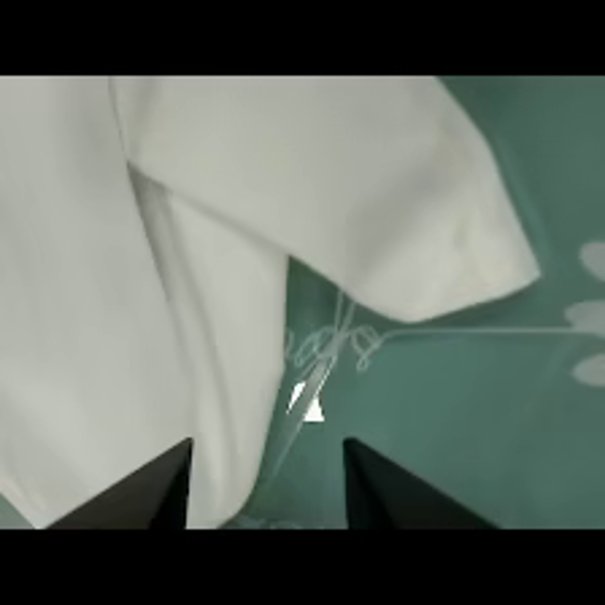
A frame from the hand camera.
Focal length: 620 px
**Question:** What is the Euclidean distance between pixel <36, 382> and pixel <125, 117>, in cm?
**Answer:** 18.0 centimeters

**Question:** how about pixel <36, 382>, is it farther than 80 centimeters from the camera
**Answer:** No

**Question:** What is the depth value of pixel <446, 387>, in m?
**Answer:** 0.251 meters

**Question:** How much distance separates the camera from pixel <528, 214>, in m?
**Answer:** 0.208 meters

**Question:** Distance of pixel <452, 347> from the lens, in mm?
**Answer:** 242 millimeters

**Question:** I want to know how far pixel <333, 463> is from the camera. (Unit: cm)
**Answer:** 29.9 centimeters

